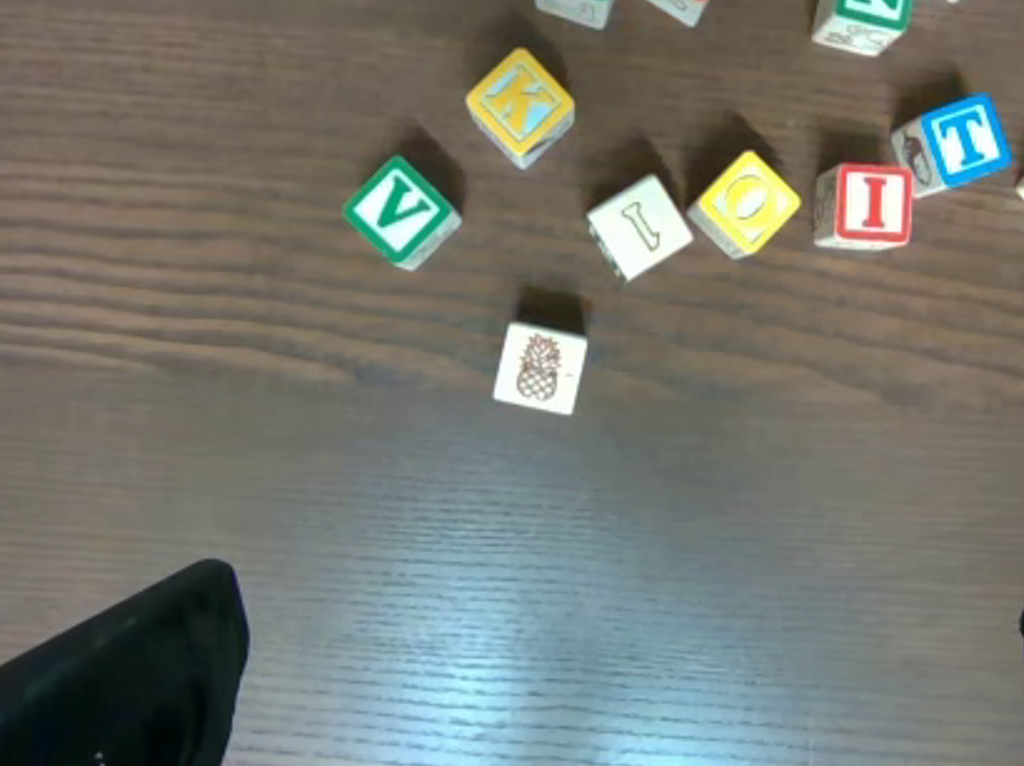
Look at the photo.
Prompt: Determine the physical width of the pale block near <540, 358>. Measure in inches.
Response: 1.2 in

